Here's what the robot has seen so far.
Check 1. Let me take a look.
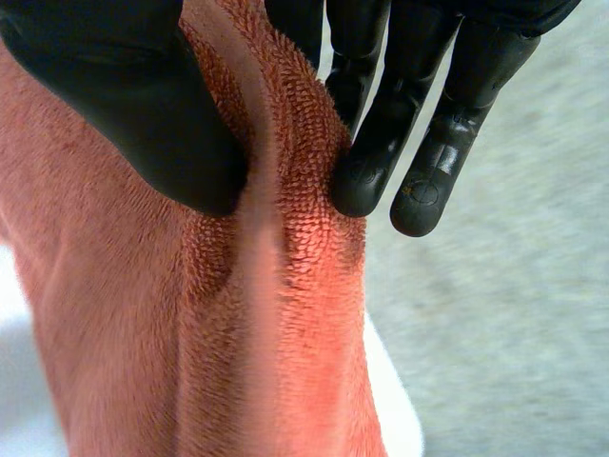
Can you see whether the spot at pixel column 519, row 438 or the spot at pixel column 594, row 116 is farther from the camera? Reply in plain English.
I think the spot at pixel column 519, row 438.

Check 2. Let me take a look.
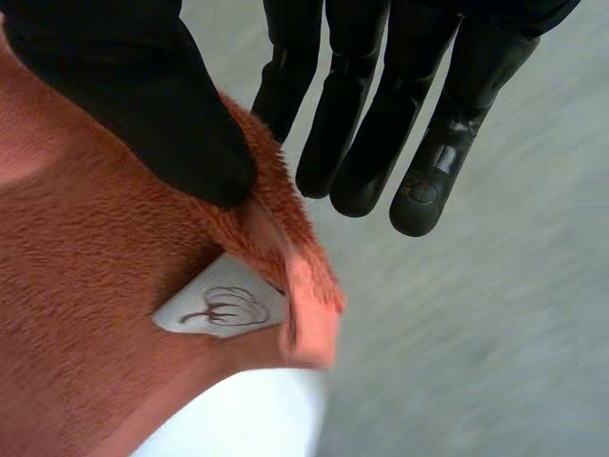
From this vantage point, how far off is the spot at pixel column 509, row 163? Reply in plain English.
The depth is 516 mm.

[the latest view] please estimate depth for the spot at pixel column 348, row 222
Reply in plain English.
I'd estimate 579 mm.

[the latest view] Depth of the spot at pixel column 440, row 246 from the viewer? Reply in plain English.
About 556 mm from the camera.

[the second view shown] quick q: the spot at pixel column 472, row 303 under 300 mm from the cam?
No.

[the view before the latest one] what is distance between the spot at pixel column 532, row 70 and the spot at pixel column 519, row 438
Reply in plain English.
Close to 602 mm.

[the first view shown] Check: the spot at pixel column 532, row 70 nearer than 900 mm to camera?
Yes.

